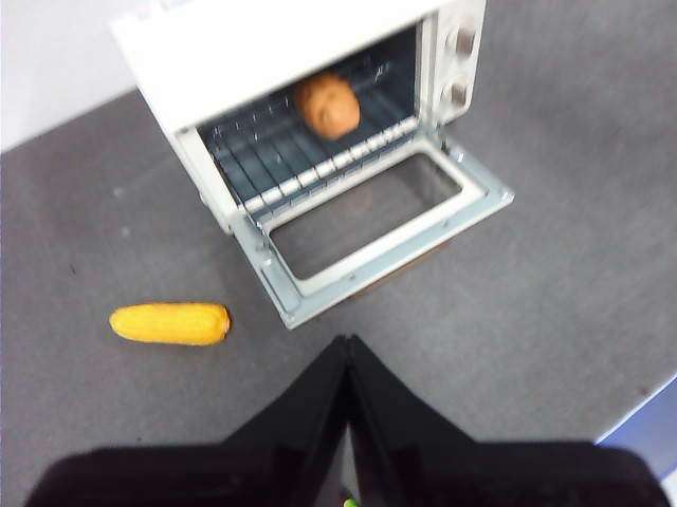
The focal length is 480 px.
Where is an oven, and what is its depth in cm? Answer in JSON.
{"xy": [325, 216], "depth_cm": 61.0}
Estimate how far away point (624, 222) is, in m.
0.559
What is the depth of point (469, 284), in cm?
54.1
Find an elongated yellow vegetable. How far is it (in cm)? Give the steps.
Pixel: (159, 322)
Endpoints: (110, 324), (229, 324)
Apparent size = 229 - 110 = 119 px
Actual size ~ 13.4 cm
Distance = focal length * actual size / apparent size = 480 * 13.4 / 119 = 54.1 cm
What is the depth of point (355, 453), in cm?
11.1
